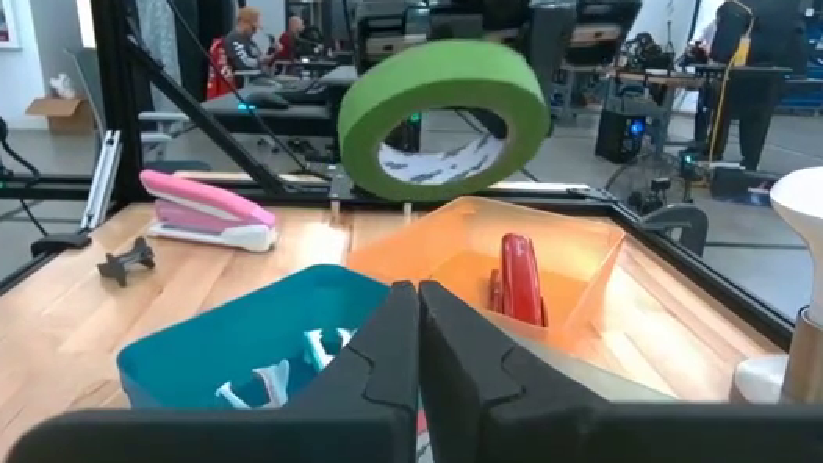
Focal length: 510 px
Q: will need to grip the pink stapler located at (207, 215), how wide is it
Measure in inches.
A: 3 in
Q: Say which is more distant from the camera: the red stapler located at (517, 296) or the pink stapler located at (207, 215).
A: the pink stapler
